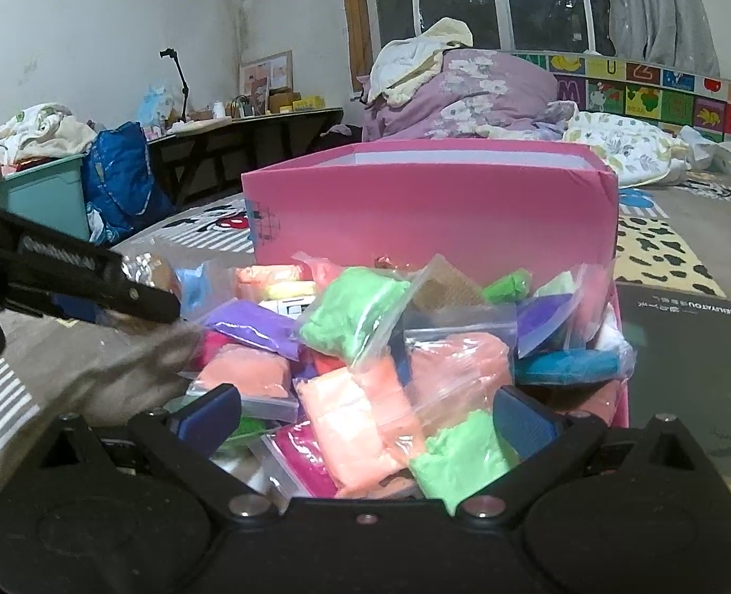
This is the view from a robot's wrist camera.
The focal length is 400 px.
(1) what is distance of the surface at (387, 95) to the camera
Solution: approximately 48.2 in
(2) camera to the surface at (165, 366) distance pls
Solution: approximately 7.7 in
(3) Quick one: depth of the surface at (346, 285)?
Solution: approximately 7.7 in
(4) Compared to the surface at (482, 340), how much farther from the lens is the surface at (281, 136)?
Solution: approximately 75.7 in
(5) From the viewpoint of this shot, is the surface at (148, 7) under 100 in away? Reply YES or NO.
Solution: YES
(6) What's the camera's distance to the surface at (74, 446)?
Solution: approximately 2.6 in
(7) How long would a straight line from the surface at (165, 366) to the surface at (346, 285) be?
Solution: approximately 4.3 in
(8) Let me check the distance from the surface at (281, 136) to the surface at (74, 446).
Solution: approximately 89.1 in
